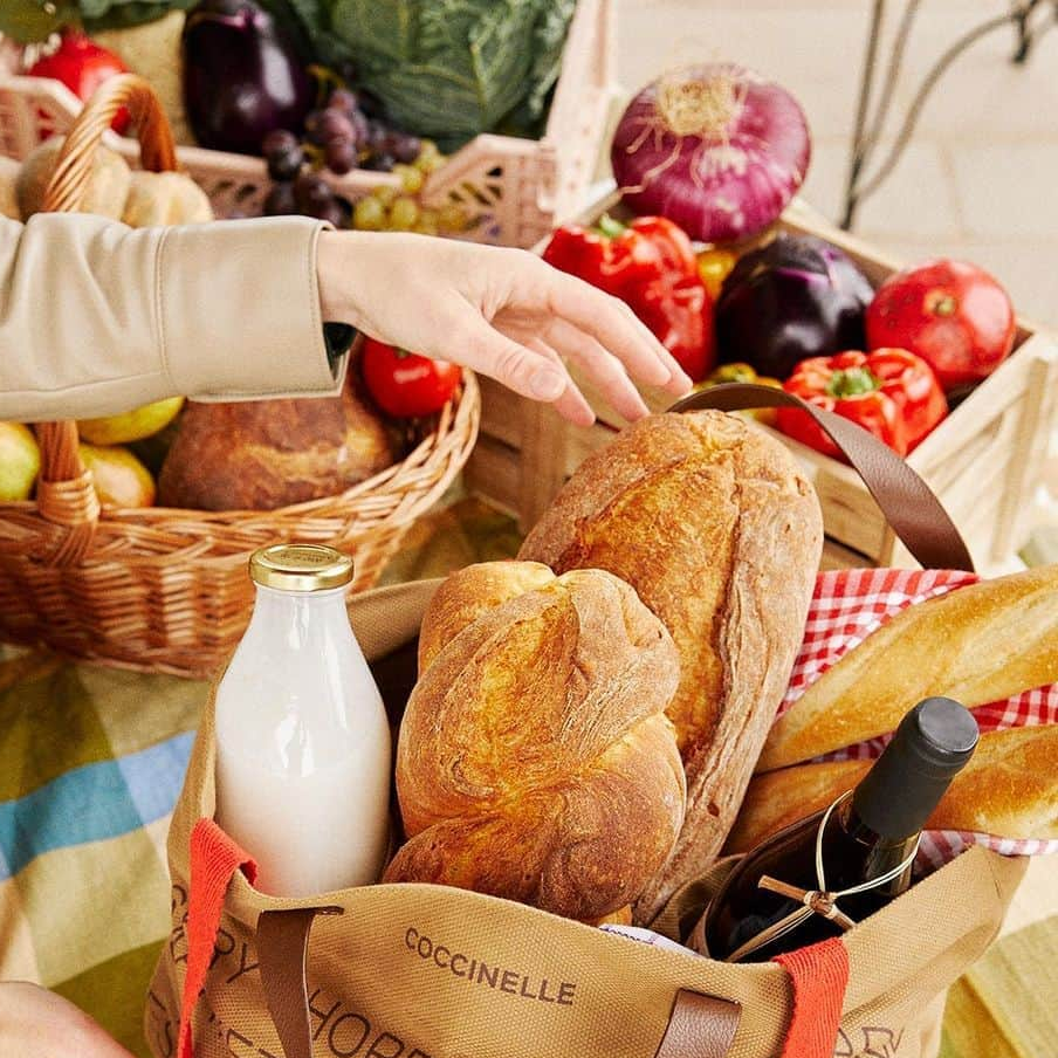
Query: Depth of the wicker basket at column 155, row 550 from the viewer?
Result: 135.2 cm
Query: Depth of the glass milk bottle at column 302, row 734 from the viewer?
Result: 102.5 cm
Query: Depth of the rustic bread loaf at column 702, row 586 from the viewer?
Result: 107.9 cm
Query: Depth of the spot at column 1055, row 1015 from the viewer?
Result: 129.9 cm
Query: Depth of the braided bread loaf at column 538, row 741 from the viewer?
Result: 99.9 cm
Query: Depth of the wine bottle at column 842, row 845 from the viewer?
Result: 103.7 cm
